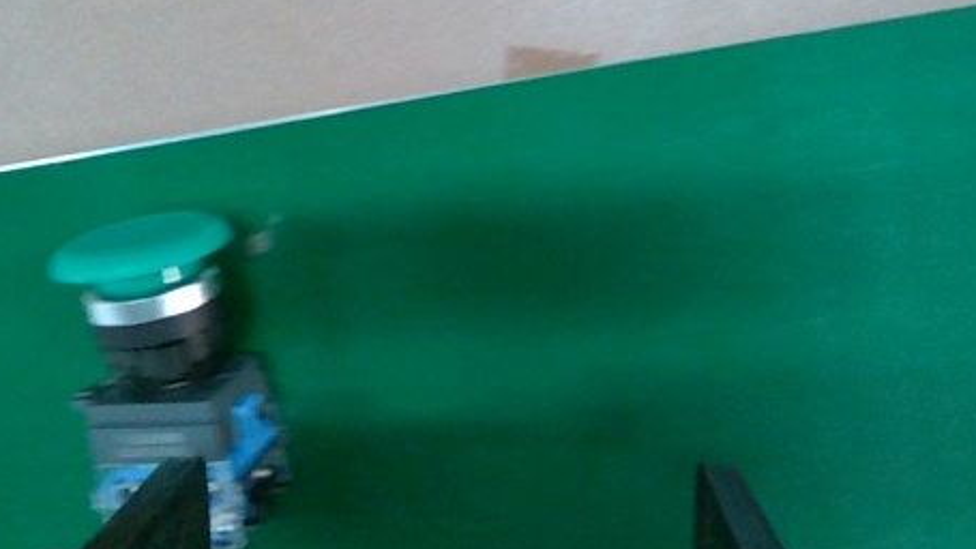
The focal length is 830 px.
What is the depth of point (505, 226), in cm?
19.8
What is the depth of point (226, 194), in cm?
20.6
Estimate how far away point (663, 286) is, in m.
0.194
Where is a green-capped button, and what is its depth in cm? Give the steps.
Pixel: (144, 256)
Endpoints: (52, 279), (231, 235)
Apparent size = sqrt((231 - 52)^2 + (279 - 235)^2) = 184 px
True size ≈ 4.2 cm
Depth = focal length * true size / apparent size = 830 * 4.2 / 184 = 18.9 cm
